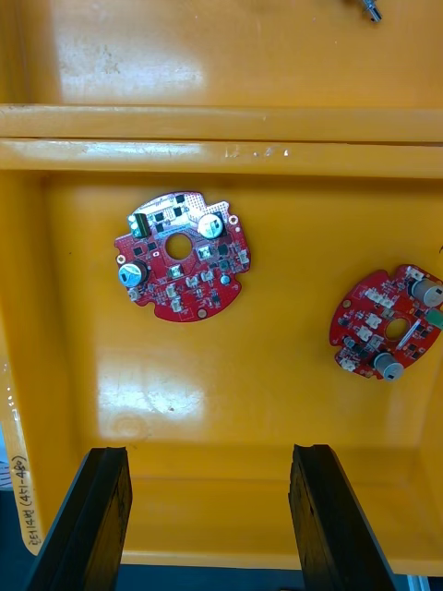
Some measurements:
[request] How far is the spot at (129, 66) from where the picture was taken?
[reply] 22.6 cm.
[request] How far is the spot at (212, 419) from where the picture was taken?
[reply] 31.1 cm.
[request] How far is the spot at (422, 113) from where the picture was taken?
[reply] 17.2 cm.
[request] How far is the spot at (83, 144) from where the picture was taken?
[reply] 18.3 cm.
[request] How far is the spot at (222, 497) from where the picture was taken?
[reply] 31.8 cm.
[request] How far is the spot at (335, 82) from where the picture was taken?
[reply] 22.5 cm.
